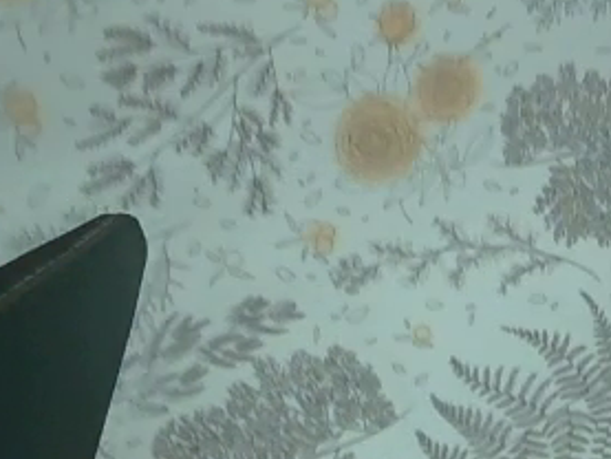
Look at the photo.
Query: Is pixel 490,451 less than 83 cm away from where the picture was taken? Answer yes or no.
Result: Yes.
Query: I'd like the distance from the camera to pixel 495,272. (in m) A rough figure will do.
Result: The camera is 0.41 m from pixel 495,272.
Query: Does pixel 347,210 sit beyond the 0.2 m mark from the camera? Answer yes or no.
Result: Yes.
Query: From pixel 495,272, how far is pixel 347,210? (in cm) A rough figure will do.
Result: They're about 8 cm apart.
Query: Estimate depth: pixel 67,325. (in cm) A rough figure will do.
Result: Approximately 13 cm.
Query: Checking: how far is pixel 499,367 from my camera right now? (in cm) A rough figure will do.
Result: Approximately 42 cm.
